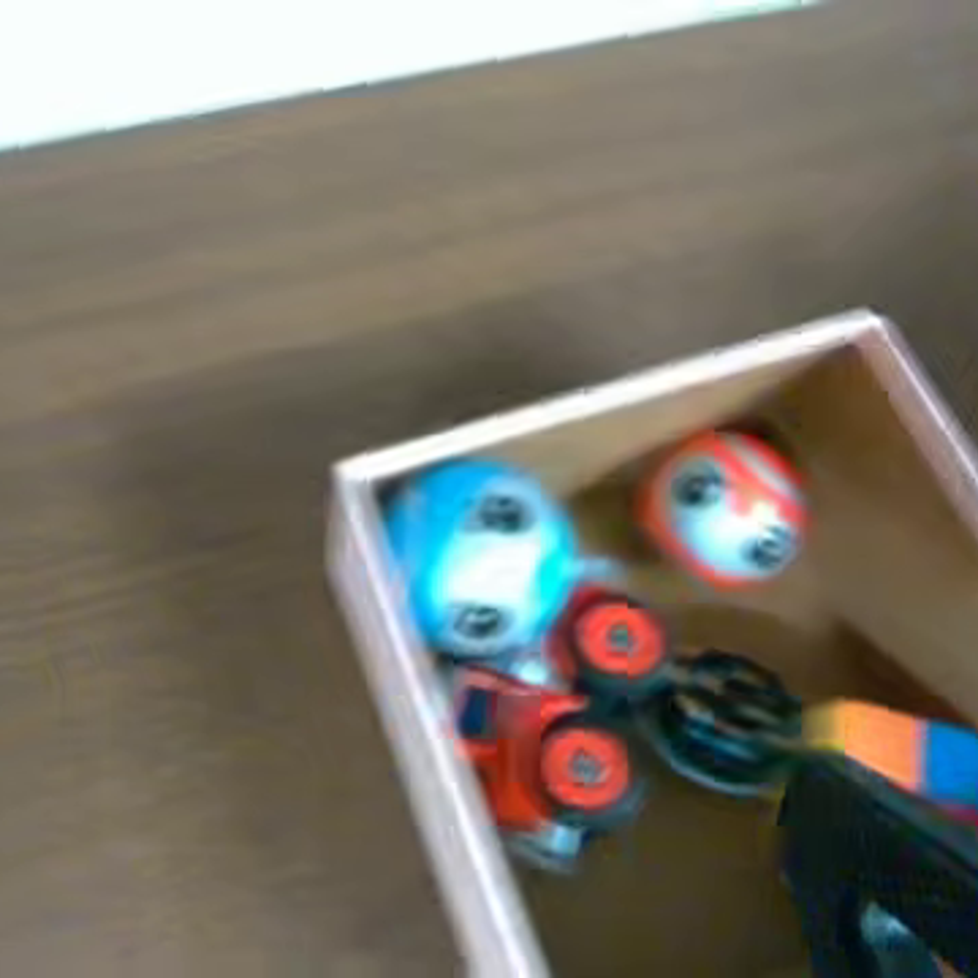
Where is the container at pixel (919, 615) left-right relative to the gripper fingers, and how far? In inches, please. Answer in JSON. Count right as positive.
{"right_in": 7.6}
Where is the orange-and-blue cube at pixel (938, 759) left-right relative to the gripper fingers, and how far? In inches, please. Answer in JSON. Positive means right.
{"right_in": 7.4}
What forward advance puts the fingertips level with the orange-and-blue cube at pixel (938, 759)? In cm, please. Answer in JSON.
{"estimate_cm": 14.9}
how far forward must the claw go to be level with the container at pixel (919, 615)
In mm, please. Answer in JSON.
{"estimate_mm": 186}
